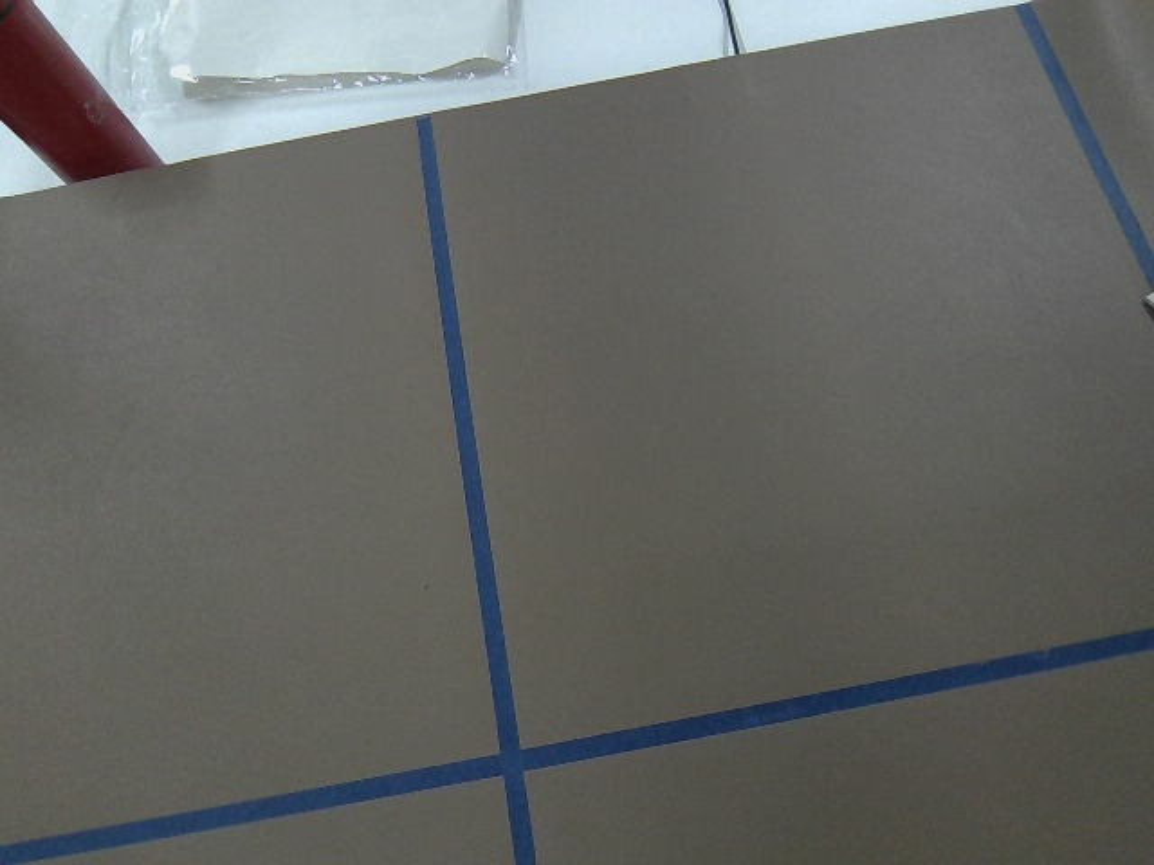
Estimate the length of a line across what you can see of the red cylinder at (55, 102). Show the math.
Actual span ≈ 6.1 cm
Edge pixels: (16, 135), (90, 75)
Span in pixels = sqrt((90 - 16)^2 + (135 - 75)^2) = 95 px
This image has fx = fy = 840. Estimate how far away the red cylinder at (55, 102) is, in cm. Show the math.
Distance from the camera = focal length * actual span / span in pixels = 840 * 6.1 / 95 = 53.9 cm
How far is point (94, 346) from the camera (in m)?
0.51
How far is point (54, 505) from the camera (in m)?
0.47
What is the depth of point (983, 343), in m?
0.47
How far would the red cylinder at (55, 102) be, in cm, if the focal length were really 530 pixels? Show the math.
Distance from the camera = focal length * actual span / span in pixels = 530 * 6.1 / 95 = 34.0 cm
